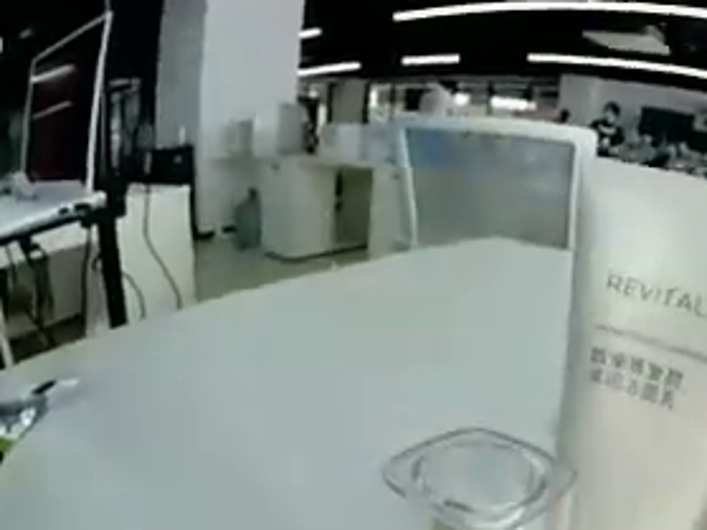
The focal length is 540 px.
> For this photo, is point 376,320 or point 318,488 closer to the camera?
point 318,488
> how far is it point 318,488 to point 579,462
203 mm
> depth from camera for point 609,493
104 mm
